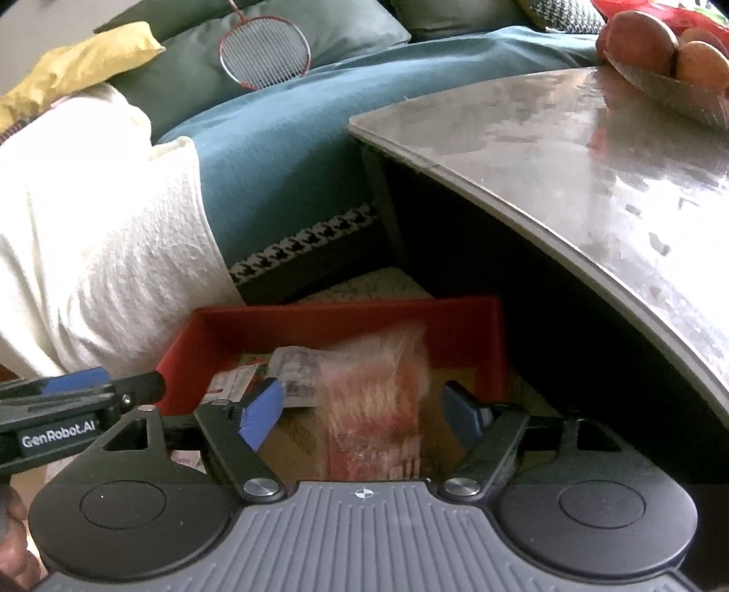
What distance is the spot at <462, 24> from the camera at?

Roughly 27 in.

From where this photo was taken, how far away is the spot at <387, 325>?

Its depth is about 10 in.

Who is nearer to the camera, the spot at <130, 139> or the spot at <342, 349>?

the spot at <342, 349>

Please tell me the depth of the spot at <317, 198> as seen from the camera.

Roughly 12 in from the viewpoint.

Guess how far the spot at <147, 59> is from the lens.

Approximately 15 in.

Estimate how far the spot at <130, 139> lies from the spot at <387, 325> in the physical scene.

23 in

